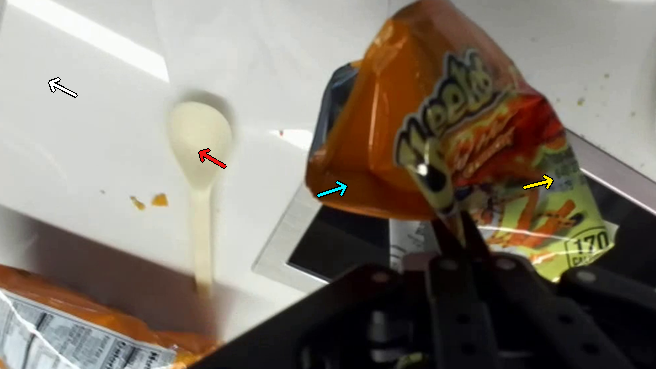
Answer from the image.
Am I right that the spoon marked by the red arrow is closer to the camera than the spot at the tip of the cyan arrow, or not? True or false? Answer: False
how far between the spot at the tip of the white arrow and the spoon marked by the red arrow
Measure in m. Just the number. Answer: 0.088
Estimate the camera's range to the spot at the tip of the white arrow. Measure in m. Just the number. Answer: 0.282
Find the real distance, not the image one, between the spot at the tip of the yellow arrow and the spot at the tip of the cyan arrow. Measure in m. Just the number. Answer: 0.065
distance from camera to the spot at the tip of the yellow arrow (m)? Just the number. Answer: 0.147
